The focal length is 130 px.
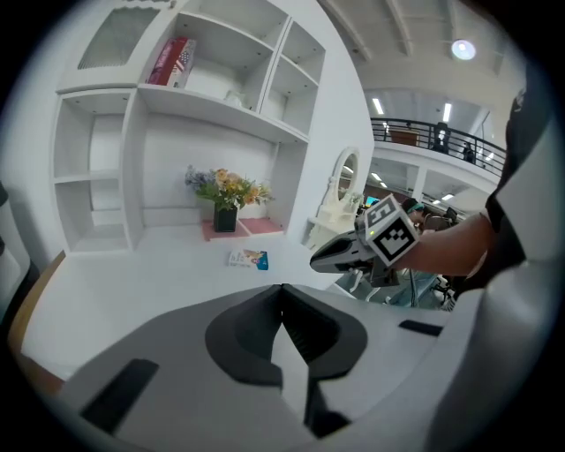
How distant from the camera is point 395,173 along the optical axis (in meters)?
3.895

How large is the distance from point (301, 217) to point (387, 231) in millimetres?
1049

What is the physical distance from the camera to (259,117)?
41.2 cm

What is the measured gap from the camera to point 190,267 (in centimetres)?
35.2

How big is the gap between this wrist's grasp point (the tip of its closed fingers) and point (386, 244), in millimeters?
155

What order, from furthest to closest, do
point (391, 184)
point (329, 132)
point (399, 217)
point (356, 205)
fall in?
point (391, 184)
point (356, 205)
point (329, 132)
point (399, 217)

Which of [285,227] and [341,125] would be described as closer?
[285,227]

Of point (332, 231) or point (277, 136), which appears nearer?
point (277, 136)

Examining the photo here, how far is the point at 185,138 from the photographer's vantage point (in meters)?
0.458

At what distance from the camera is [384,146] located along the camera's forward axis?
3.022 m

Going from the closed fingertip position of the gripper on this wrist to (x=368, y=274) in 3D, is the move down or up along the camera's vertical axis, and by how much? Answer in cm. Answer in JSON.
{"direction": "down", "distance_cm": 4.4}

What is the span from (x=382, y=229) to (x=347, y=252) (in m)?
0.080

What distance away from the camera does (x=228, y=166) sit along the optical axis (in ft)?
2.093

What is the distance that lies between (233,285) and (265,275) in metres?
0.108

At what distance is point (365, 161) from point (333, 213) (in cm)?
130.2

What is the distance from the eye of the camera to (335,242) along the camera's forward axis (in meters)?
0.277

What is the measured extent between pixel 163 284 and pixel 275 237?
533 mm

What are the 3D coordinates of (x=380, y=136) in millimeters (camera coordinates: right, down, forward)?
(3134, -2733, 3155)

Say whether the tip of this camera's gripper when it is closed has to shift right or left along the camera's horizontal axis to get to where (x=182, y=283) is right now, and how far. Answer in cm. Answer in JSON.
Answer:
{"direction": "left", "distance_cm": 27.1}

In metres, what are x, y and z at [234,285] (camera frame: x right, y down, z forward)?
(-0.131, 0.175, 0.342)

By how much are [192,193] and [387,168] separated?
5694 millimetres

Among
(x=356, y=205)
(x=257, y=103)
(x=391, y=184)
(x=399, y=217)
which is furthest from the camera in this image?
(x=391, y=184)

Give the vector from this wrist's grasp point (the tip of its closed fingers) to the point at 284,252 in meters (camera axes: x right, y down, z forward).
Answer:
(0.008, 0.078, 0.466)

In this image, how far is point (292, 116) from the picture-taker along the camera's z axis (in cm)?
63.6

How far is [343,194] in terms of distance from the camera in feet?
5.451

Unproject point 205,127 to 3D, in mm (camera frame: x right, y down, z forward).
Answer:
(-352, -445, 490)

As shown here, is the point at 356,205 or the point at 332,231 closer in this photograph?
the point at 332,231
